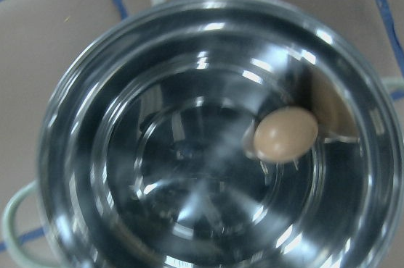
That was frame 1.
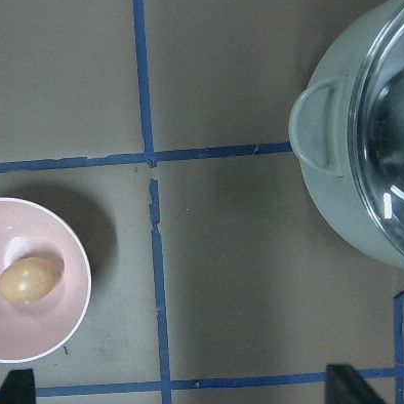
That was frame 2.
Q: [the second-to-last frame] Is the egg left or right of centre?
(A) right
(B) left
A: (A)
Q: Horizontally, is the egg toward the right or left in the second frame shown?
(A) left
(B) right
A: (A)
